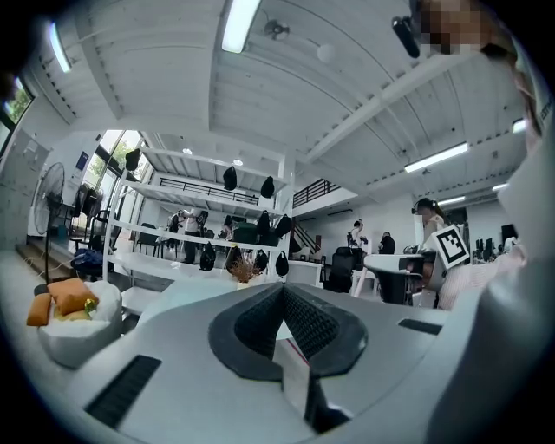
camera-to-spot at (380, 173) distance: 9 ft
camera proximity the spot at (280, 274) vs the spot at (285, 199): the spot at (280, 274)
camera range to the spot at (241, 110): 5 ft
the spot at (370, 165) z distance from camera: 8 ft
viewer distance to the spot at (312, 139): 7 ft
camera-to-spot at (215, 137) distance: 6 ft
